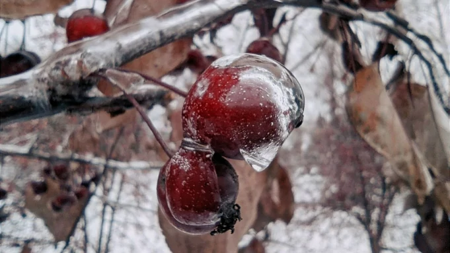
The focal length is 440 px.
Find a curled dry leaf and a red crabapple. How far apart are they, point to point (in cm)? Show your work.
Curled dry leaf: pixel (386, 130), depth ≈ 13.2 cm
Red crabapple: pixel (244, 108), depth ≈ 6.2 cm
Offset in the image plane ≈ 4.6 cm
Depth offset = 13.2 − 6.2 = 7.0 cm
Total distance = √(offset in the image plane² + depth offset²) = √(4.6² + 7.0²) = 8.4 cm
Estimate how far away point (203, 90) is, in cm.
6.4
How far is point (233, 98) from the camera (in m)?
0.062
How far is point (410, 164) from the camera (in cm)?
14.0
